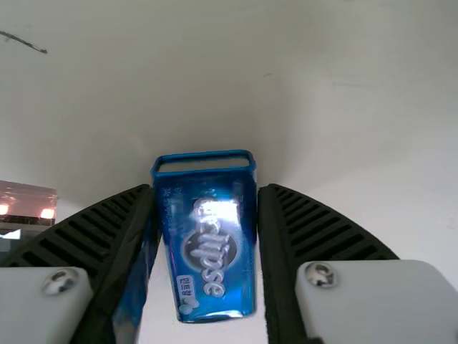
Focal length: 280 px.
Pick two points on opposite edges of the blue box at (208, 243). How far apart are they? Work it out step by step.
Real size: about 7.5 cm
Opposite edges: (202, 153), (214, 320)
Apparent size = sqrt((214 - 202)^2 + (320 - 153)^2) = 167 px
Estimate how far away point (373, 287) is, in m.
0.063
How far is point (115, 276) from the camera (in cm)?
7.3
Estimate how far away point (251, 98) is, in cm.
11.4
